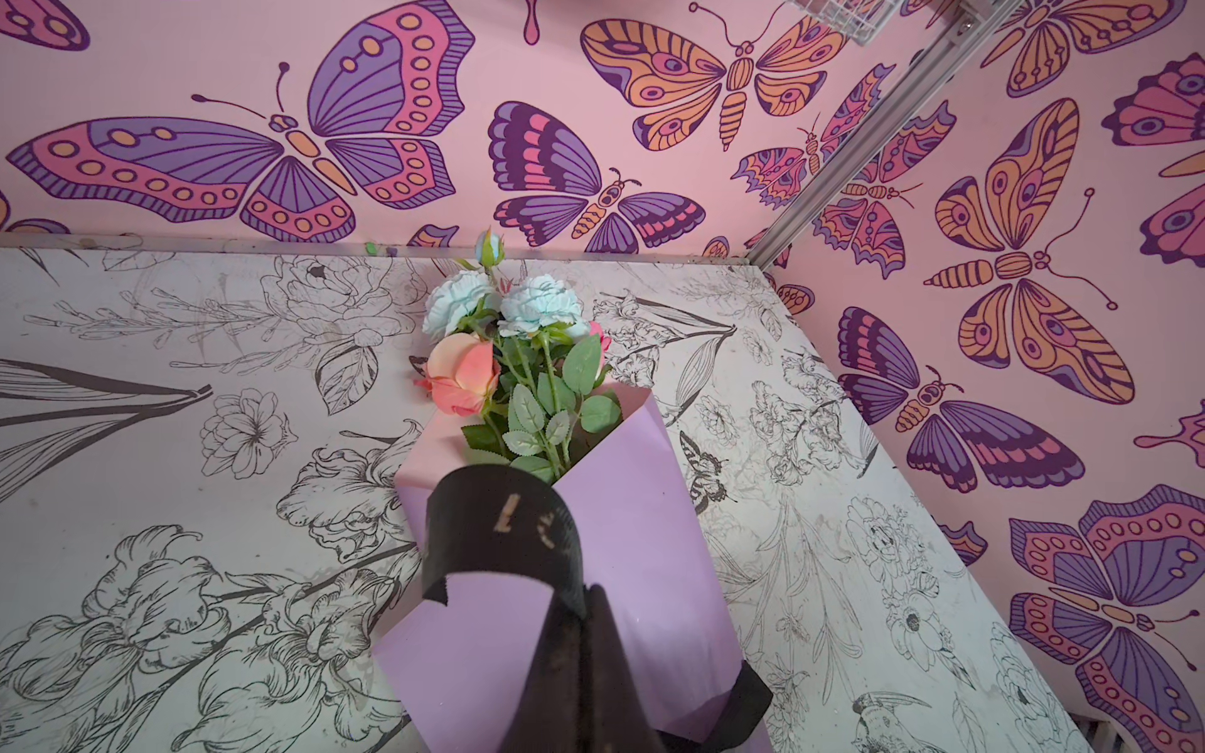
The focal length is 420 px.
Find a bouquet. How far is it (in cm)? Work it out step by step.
Pixel: (516, 367)
Opposite edges: (456, 414), (580, 301)
Apparent span = √((580 - 456)² + (414 - 301)²) = 168 px
Physical span ≈ 13.5 cm
Depth = focal length · physical span / apparent span = 420 · 13.5 / 168 = 33.8 cm
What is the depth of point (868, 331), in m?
0.68
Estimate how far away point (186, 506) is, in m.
0.27
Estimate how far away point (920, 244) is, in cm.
61.6
